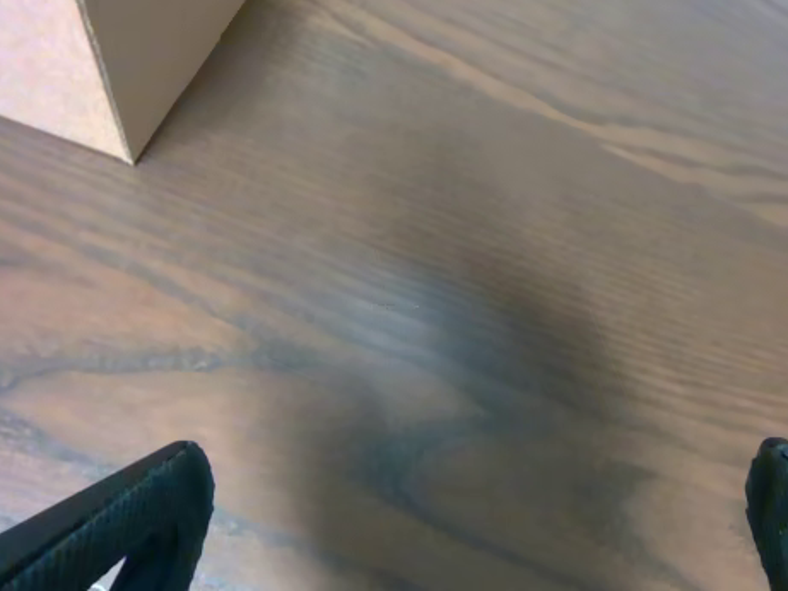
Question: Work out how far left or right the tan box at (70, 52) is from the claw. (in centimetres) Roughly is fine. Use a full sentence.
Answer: The left/right gap between the gripper fingers and the tan box at (70, 52) measures 13 centimetres to the left.

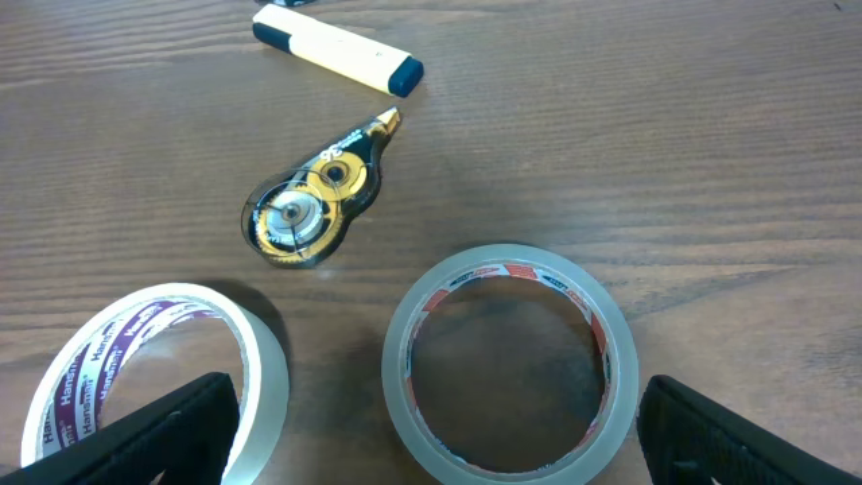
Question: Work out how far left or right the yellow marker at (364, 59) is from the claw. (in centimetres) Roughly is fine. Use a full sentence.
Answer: The left/right gap between the gripper fingers and the yellow marker at (364, 59) measures 4 centimetres to the left.

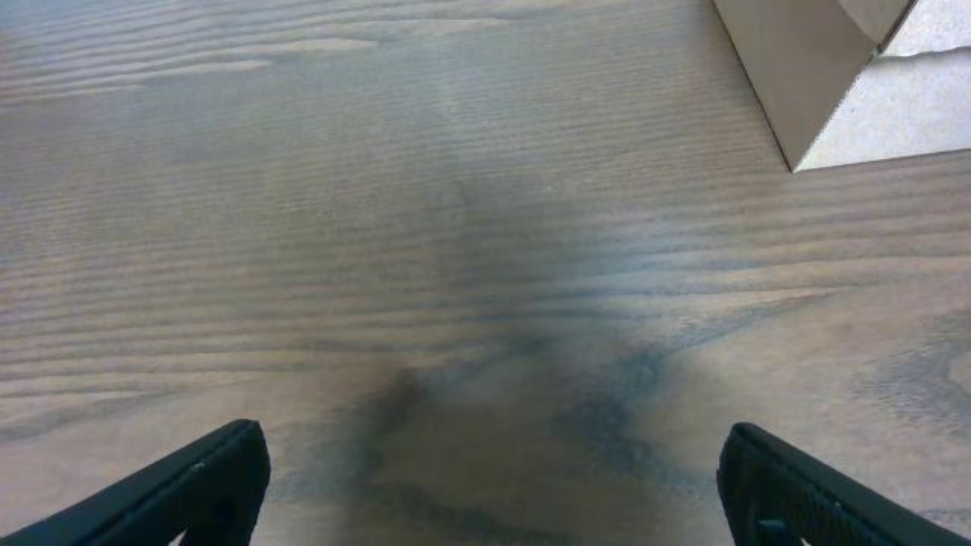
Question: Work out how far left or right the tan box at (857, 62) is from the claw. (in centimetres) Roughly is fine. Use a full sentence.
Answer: The left/right gap between the gripper fingers and the tan box at (857, 62) measures 12 centimetres to the right.

